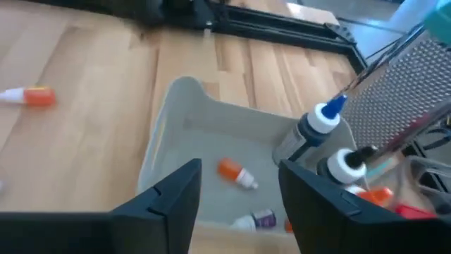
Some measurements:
Q: Looking at the gripper, is the white cap located at column 323, row 124 off to its left or its right?
A: right
Q: Give me the range from the camera to the white cap located at column 323, row 124. (Unit: cm)
A: 21.5 cm
